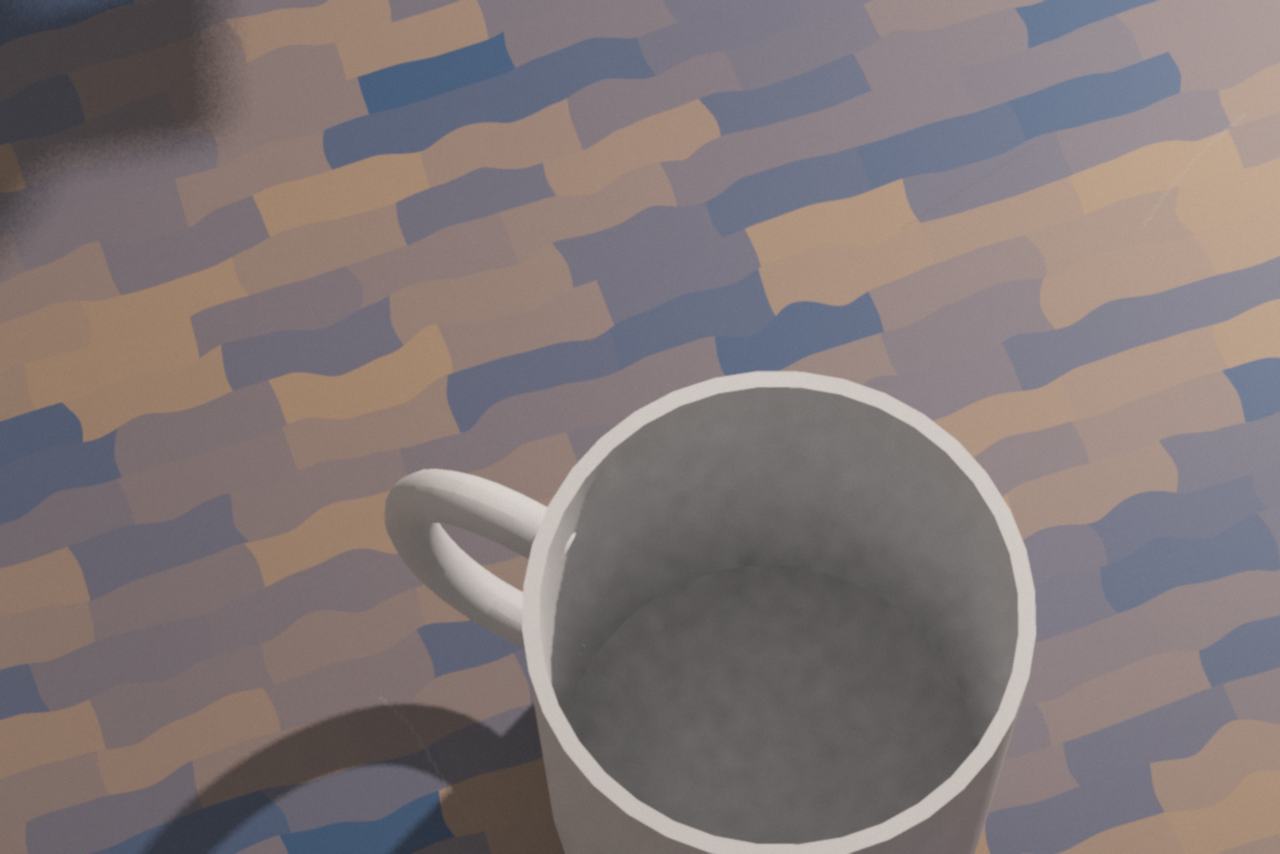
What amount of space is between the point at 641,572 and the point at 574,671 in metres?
0.024

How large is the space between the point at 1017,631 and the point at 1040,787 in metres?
0.105

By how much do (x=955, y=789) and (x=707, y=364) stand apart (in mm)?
166

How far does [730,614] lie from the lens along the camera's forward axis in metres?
0.722

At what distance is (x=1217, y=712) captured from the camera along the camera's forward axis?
2.353ft

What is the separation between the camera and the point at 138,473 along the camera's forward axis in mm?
740

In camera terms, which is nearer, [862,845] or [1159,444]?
[862,845]

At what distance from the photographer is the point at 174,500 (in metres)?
0.737

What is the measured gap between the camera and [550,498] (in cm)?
73.6

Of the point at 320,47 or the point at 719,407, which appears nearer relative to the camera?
the point at 719,407

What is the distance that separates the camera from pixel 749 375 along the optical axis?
631mm

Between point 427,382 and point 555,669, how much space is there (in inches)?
3.84

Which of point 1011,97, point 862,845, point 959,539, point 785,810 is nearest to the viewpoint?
point 862,845

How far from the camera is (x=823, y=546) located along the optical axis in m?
0.710

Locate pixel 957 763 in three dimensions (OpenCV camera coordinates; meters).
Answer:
(0.064, 0.068, 0.710)

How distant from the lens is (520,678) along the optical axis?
2.370ft

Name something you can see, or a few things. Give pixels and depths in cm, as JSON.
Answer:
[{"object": "mug", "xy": [754, 622], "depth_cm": 72.1}]

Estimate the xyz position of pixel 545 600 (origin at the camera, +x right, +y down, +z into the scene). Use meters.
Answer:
(-0.017, 0.031, 0.630)
